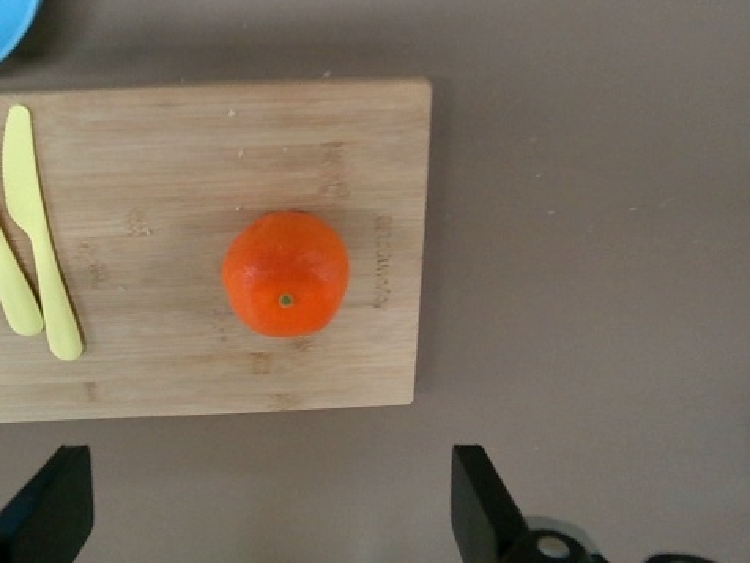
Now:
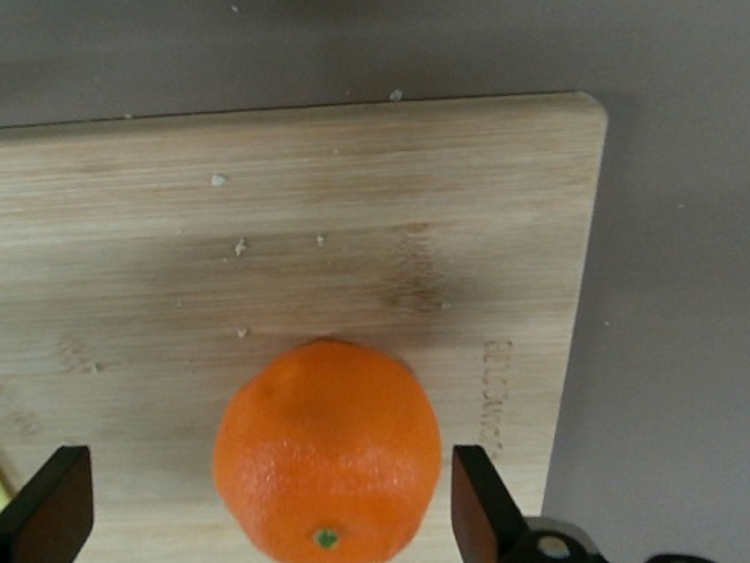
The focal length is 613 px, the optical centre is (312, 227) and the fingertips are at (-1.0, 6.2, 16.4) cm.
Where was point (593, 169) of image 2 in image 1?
[426, 114]
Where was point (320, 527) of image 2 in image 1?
[283, 293]
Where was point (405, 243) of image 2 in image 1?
[331, 153]
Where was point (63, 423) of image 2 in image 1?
[122, 273]
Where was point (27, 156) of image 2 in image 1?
[130, 96]
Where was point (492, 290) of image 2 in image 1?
[378, 184]
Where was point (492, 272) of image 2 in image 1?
[377, 172]
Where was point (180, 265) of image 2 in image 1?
[206, 164]
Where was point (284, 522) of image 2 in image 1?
[262, 292]
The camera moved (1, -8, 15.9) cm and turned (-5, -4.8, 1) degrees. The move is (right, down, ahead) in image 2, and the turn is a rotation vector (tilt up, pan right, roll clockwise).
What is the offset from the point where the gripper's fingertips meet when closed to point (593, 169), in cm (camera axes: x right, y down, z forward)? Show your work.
Match in image 1: (426, 114)
Lens distortion: small
With the camera's turn undone = (426, 114) rotated by (5, 4.8, -1) degrees = (481, 52)
Disparity in y = 52 - 169 = -117 px
Pixels from centre = 52 - 227 = -175 px
Depth = (focal length × move down - pixels from centre × move ahead) / disparity = (613 × (-8) - (-175) × 15.9) / (-117) = (-4904 - (-2782.5)) / (-117) = -2121.5 / (-117) = 18.1 cm
Right of the camera = (x - centre x) × depth / focal length = (593 - 312) × 18.1 / 613 = 8.3 cm
Down from the camera = (y - centre y) × depth / focal length = (169 - 227) × 18.1 / 613 = -1.7 cm
Offset = (right, down, depth) - fingertips = (8.3, -1.7, 18.1) - (-1.0, 6.2, 16.4) = (9.3, -7.9, 1.7) cm
Between the fingers? no
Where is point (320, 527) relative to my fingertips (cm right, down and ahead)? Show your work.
Match in image 1: (283, 293)
Lens distortion: small
With the camera's turn undone = (283, 293) rotated by (5, 4.8, -1) degrees = (335, 239)
Disparity in y = 239 - 527 = -288 px
Pixels from centre = 239 - 227 = 12 px
Depth = (focal length × move down - pixels from centre × move ahead) / disparity = (613 × (-8) - 12 × 15.9) / (-288) = (-4904 - 190.8) / (-288) = -5094.8 / (-288) = 17.7 cm
Right of the camera = (x - centre x) × depth / focal length = (320 - 312) × 17.7 / 613 = 0.2 cm
Down from the camera = (y - centre y) × depth / focal length = (527 - 227) × 17.7 / 613 = 8.7 cm
Offset = (right, down, depth) - fingertips = (0.2, 8.7, 17.7) - (-1.0, 6.2, 16.4) = (1.2, 2.5, 1.3) cm
Between the fingers? no
